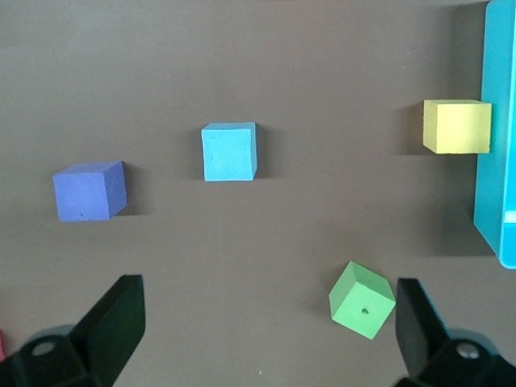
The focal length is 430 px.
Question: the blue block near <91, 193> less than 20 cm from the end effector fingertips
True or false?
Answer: False

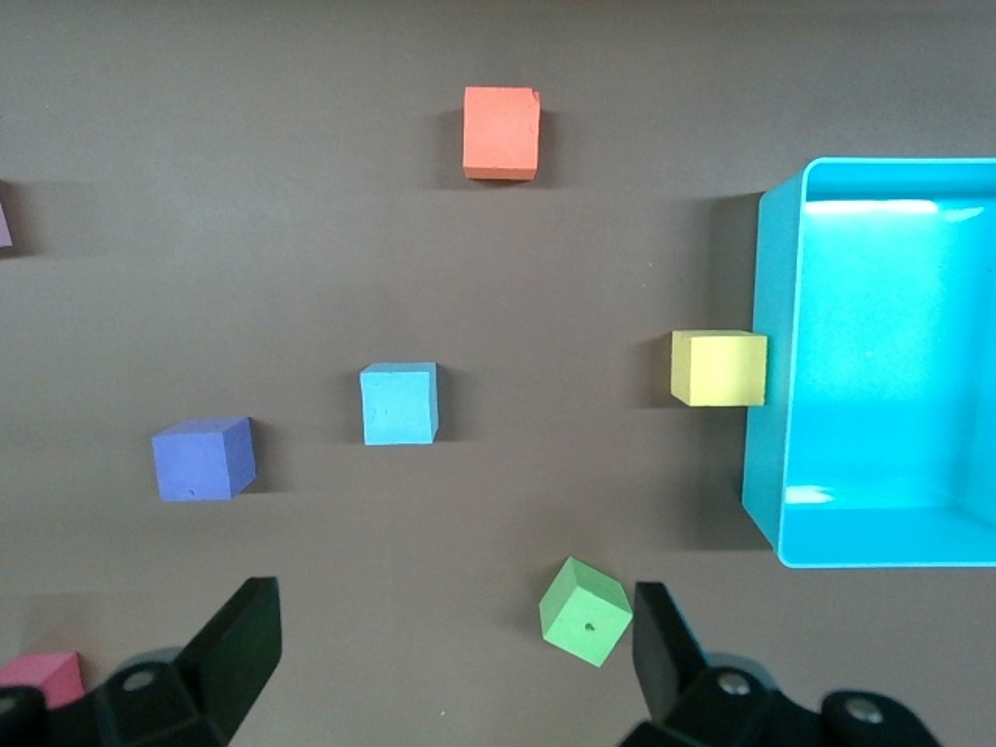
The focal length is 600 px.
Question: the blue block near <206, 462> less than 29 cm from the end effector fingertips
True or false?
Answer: False

